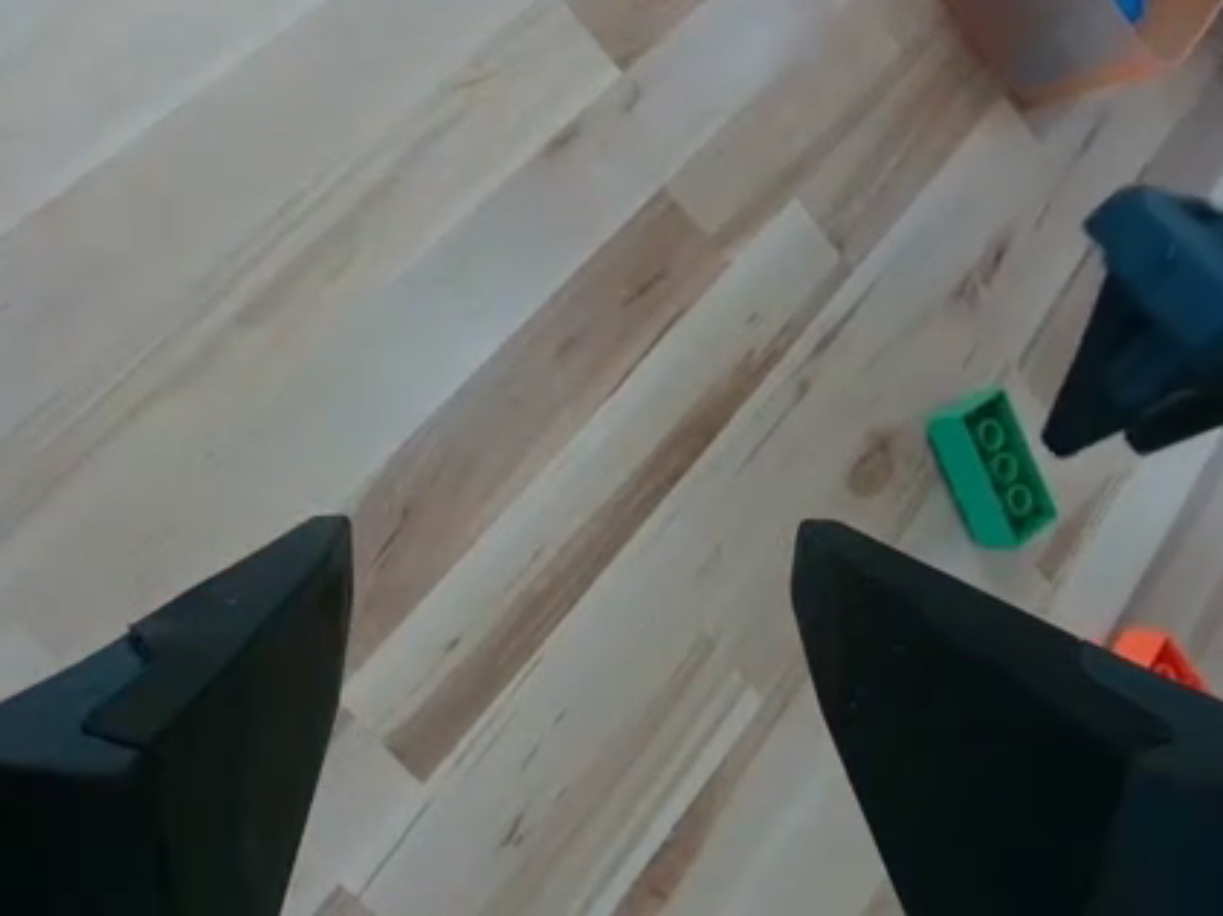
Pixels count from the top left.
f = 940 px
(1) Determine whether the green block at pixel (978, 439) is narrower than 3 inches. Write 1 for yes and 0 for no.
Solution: 1
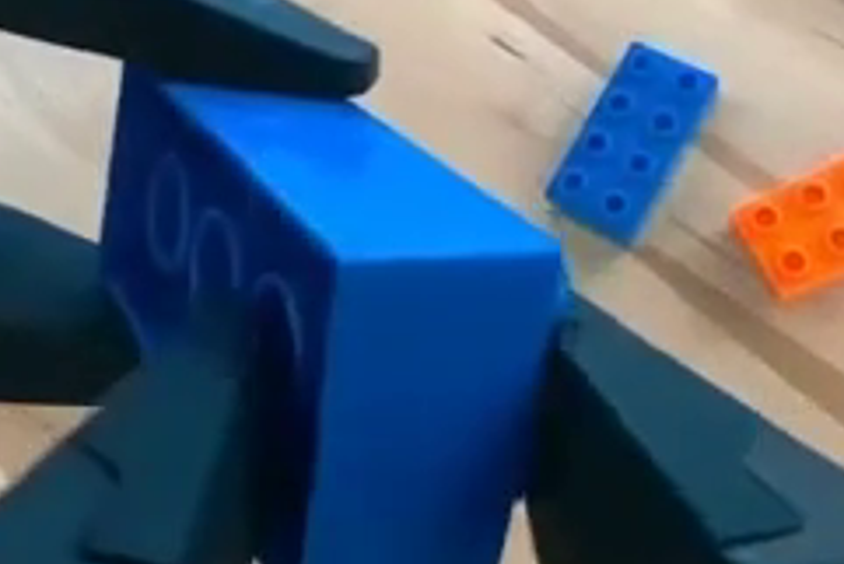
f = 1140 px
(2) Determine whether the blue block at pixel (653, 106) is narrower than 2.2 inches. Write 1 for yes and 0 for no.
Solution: 1
